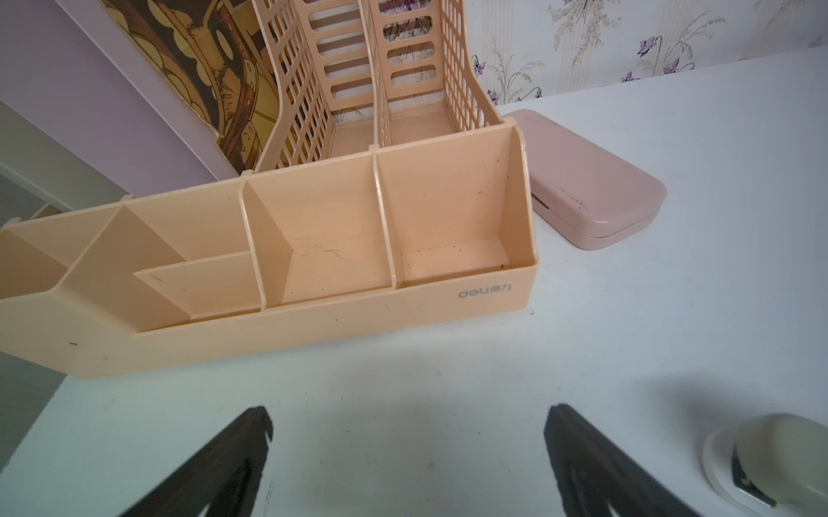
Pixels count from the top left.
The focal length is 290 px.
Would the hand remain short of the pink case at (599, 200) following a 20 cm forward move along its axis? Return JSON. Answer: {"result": false}
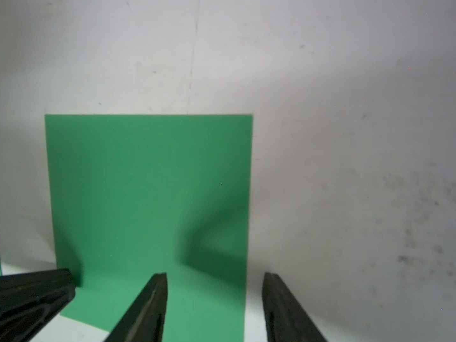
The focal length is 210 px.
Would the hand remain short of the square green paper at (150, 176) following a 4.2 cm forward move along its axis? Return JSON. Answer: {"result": false}
